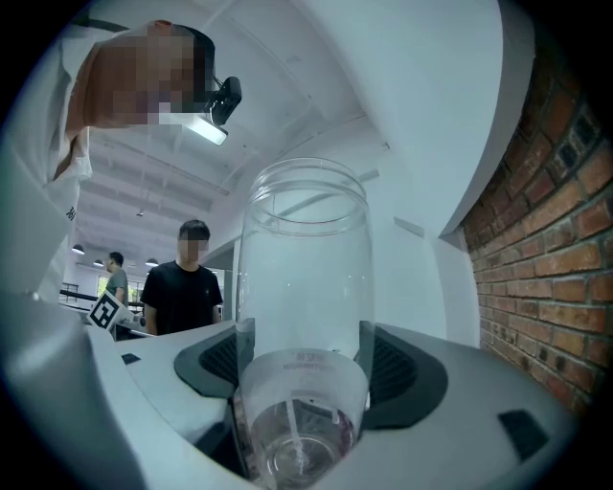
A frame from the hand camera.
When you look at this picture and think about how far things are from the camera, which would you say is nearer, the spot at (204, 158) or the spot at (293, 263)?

The spot at (293, 263)

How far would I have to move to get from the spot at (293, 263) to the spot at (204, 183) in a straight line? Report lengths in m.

3.36 metres

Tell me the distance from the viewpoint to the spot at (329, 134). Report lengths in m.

1.49 metres

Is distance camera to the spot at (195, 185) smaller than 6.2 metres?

Yep

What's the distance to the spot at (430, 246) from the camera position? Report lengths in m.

0.71 metres

